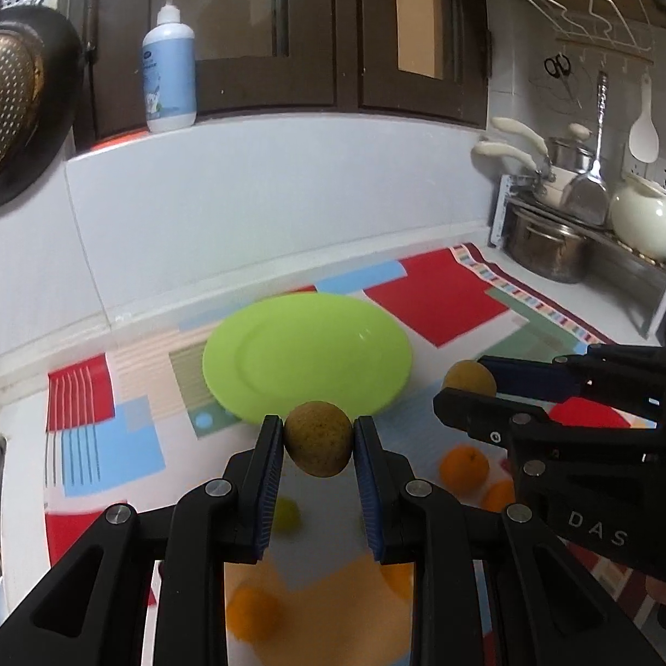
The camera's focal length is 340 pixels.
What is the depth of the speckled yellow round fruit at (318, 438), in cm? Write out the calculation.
Physical size ≈ 2.6 cm
Opposite edges: (318, 401), (318, 476)
Size in the image = 476 − 401 = 75 px
Depth = focal length × physical size ÷ size in the image = 340 × 2.6 ÷ 75 = 11.8 cm
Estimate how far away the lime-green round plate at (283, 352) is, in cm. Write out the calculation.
Physical size ≈ 21.7 cm
Opposite edges: (202, 361), (411, 352)
Size in the image = √((411 − 202)² + (361 − 352)²) = 209 px
Depth = focal length × physical size ÷ size in the image = 340 × 21.7 ÷ 209 = 35.3 cm
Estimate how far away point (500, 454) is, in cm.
25.5
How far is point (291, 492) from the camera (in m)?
0.239
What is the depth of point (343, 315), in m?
0.406
